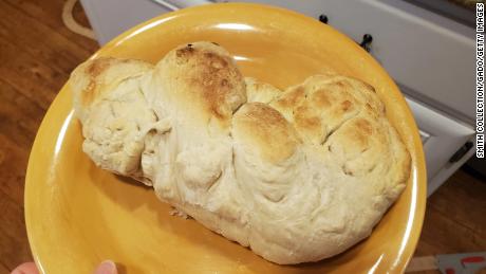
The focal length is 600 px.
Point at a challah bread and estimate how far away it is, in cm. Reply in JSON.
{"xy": [247, 147], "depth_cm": 38.9}
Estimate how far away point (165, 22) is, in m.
0.50
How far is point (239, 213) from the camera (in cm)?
40.7
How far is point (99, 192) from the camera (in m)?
0.46
